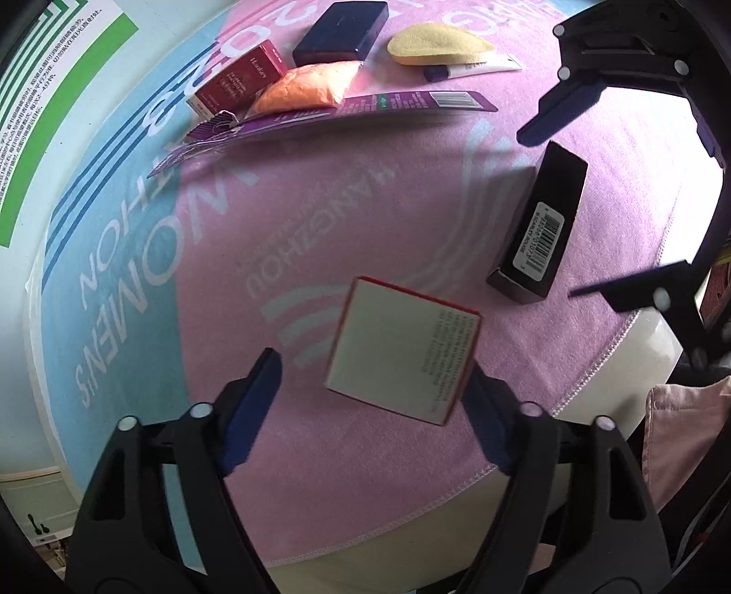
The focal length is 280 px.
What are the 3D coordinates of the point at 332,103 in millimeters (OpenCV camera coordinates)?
(-19, -101, 133)

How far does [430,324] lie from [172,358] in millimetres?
158

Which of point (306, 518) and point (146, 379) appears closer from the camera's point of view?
point (306, 518)

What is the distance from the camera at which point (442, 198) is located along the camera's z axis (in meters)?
0.131

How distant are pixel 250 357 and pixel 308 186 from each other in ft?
0.313

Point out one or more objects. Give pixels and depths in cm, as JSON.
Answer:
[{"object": "white box", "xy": [405, 354], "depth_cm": 8.4}, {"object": "black box", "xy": [539, 229], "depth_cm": 9.6}]

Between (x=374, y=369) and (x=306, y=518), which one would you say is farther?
(x=306, y=518)

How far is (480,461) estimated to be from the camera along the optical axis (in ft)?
0.360

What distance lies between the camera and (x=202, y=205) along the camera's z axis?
15.5cm

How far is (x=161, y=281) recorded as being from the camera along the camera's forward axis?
153 mm

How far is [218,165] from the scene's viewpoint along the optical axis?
158 mm

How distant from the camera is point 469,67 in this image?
0.426ft

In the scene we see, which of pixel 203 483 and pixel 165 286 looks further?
pixel 165 286

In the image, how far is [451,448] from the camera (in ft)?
0.371

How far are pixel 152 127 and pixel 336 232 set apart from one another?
9.68 inches

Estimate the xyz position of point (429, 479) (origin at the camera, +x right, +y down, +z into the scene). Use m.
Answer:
(0.030, 0.094, 0.112)

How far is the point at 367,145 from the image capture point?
0.463ft

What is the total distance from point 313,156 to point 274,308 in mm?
86
